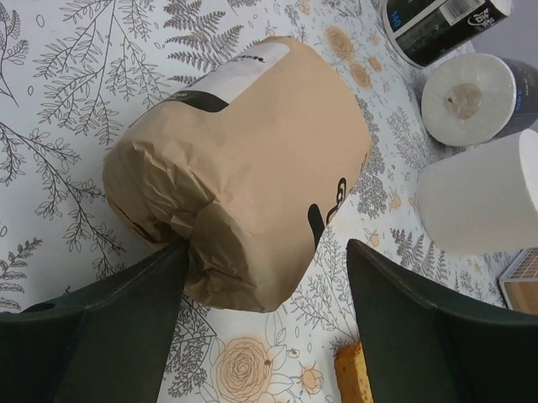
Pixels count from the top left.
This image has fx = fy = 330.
### Quick question: if the gripper goes left, does it move away from the plain white paper-towel roll @ [477, 195]? (Y/N)
Y

### Left or right: which way does the tan paper towel roll @ [244, 164] travel to reach the plain white paper-towel roll @ [477, 195] in this shot?
right

### Does moving the gripper forward 80mm result in the fingertips passing the plain white paper-towel roll @ [477, 195]? (Y/N)
N

